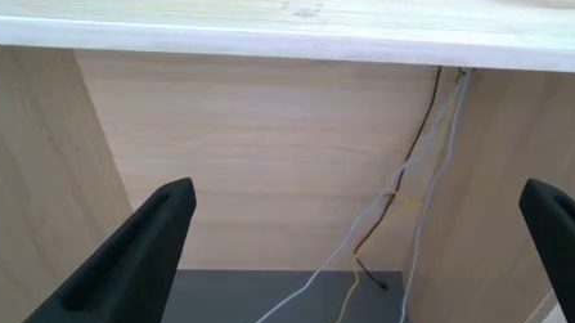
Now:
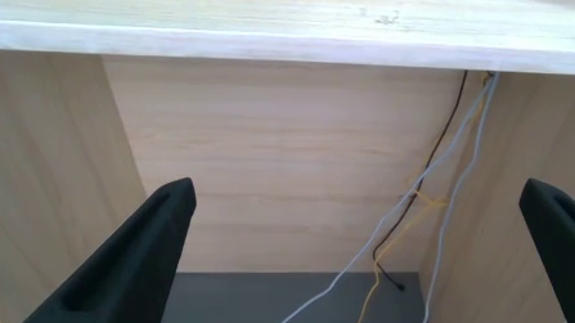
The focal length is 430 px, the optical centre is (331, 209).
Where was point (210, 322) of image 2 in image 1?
[191, 319]
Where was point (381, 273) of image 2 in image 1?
[362, 272]
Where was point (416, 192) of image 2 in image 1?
[393, 191]
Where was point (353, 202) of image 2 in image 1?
[332, 200]
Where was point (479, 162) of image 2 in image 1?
[453, 161]
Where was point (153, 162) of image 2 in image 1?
[132, 160]
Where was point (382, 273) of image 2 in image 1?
[364, 272]
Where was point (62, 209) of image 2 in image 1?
[30, 204]
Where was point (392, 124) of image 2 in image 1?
[368, 122]
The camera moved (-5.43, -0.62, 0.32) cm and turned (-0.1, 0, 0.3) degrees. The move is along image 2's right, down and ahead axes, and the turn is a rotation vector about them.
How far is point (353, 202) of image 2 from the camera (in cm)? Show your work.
Same point in image 1: (332, 200)
Lens distortion: small
Without the rotation = (332, 200) rotated by (0.1, 0, -0.3) degrees = (332, 199)
Disparity in x = 332 - 353 = -21 px
Pixels from centre = 332 - 331 = 1 px
Depth = (focal length * move right - pixels from centre * move ahead) / disparity = (430 * (-5.43) - 1 * 0.32) / (-21) = (-2334.9 - 0.32) / (-21) = -2335.22 / (-21) = 111.2 cm
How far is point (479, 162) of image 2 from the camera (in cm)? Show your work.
Same point in image 1: (453, 161)
Lens distortion: small
Without the rotation = (453, 161) rotated by (0.1, 0, -0.3) degrees = (453, 160)
Disparity in x = 453 - 479 = -26 px
Pixels from centre = 453 - 331 = 122 px
Depth = (focal length * move right - pixels from centre * move ahead) / disparity = (430 * (-5.43) - 122 * 0.32) / (-26) = (-2334.9 - 39.04) / (-26) = -2373.94 / (-26) = 91.3 cm
